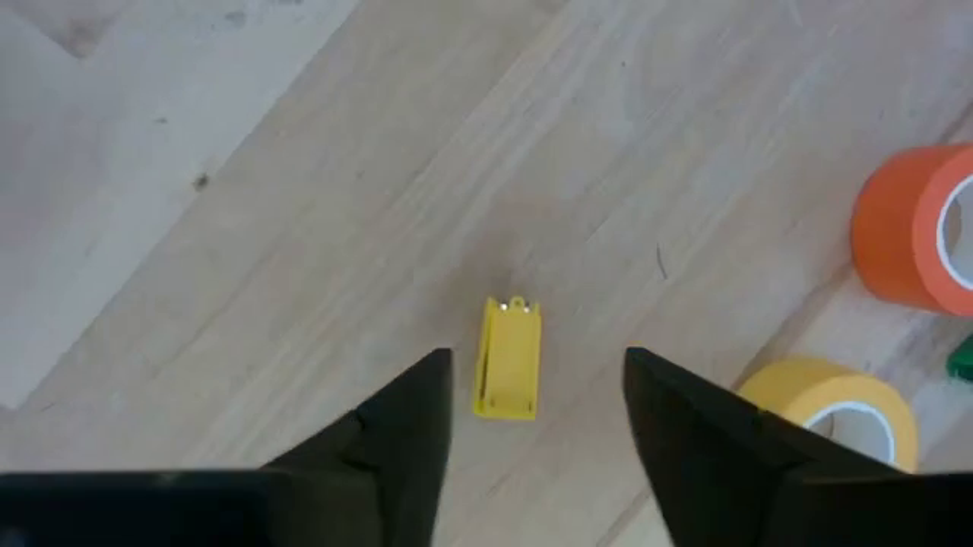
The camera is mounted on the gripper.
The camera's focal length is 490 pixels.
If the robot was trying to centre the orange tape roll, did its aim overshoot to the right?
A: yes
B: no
B
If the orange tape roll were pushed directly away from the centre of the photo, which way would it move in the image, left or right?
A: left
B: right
B
